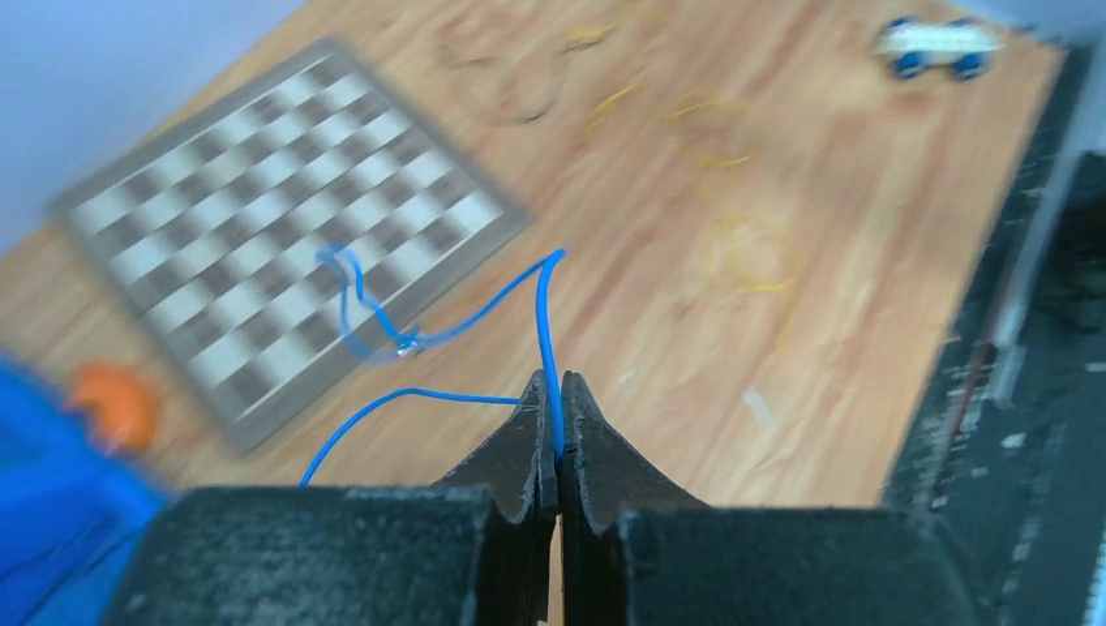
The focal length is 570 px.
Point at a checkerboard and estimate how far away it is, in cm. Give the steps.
Location: (309, 166)
Edges: (149, 328), (423, 119)
Size in pixels = sqrt((423 - 149)**2 + (328 - 119)**2) = 345 px
Actual size ~ 27.8 cm
Distance = focal length * actual size / size in pixels = 570 * 27.8 / 345 = 45.9 cm
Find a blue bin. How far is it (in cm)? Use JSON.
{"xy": [78, 502], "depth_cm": 34.8}
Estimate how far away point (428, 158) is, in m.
0.492
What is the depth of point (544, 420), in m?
0.107
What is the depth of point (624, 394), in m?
0.448
